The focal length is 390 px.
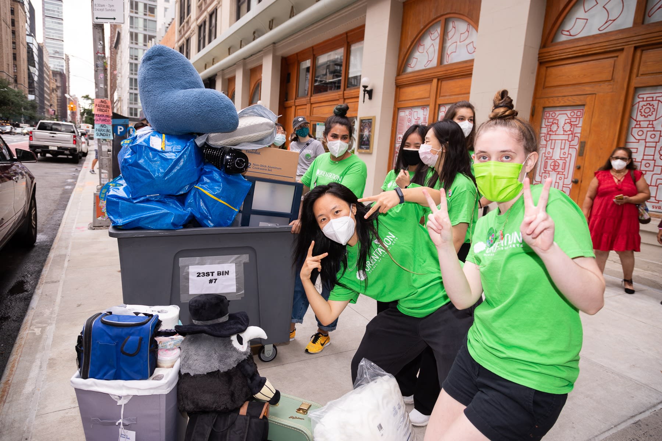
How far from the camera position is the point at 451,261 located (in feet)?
4.61

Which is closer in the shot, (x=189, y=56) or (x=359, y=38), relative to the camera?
(x=359, y=38)

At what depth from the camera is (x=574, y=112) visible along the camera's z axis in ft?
17.5

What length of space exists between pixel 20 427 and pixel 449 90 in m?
7.18

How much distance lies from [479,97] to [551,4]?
1516 millimetres

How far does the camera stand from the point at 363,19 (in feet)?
30.0

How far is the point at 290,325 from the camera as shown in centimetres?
275

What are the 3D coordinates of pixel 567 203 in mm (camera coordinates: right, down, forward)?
(688, -49, 1146)

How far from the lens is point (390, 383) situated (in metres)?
1.77

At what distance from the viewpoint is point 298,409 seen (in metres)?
1.88

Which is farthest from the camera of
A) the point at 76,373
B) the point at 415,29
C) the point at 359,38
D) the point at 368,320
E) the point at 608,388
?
the point at 359,38

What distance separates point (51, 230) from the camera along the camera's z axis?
6.78 metres

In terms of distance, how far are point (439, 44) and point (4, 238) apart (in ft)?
23.7

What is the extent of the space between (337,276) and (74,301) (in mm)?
2974

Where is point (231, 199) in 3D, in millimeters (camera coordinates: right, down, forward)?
(-609, -132, 2408)

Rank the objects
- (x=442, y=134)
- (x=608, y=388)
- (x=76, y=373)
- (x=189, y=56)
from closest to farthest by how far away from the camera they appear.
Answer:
1. (x=76, y=373)
2. (x=442, y=134)
3. (x=608, y=388)
4. (x=189, y=56)

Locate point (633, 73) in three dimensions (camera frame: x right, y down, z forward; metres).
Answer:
(3.70, -1.80, 4.82)

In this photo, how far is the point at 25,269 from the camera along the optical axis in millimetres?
4852

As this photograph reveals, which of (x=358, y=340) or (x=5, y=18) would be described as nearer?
(x=358, y=340)

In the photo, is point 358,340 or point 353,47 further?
point 353,47

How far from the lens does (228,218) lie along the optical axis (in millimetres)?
2430

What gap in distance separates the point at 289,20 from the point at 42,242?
824cm

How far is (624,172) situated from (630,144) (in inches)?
26.7
